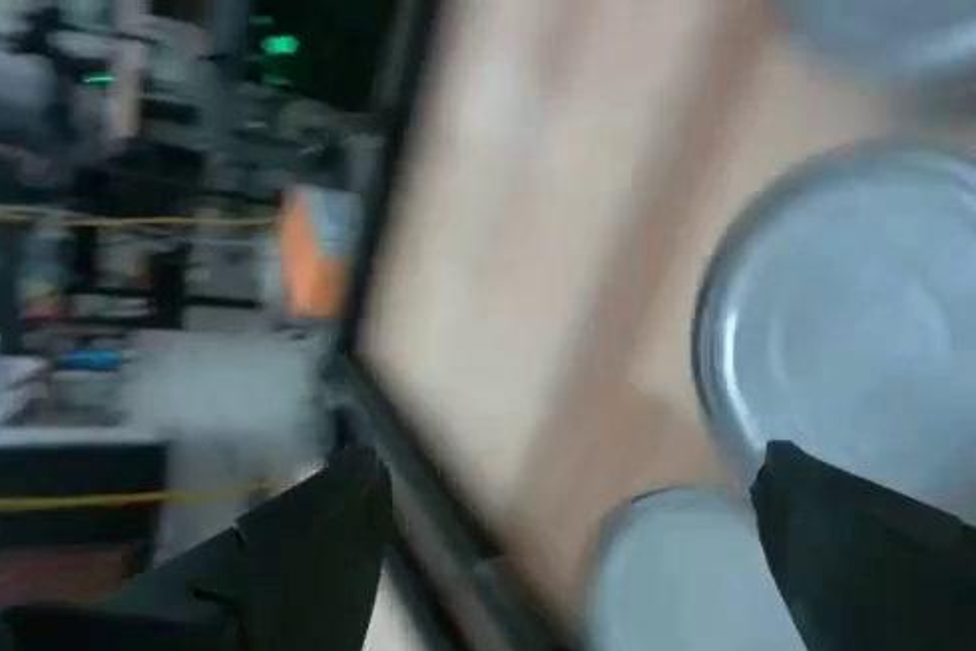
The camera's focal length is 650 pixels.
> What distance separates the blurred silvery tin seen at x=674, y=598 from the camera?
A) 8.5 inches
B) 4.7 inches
A) 8.5 inches
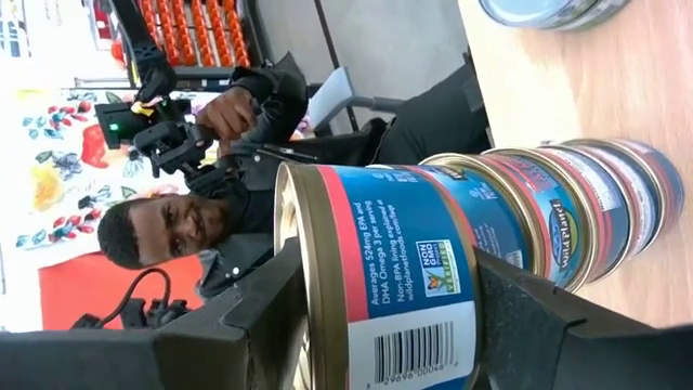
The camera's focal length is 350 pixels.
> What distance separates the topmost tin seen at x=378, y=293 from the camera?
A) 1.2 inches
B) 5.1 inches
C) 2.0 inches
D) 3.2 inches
D) 3.2 inches
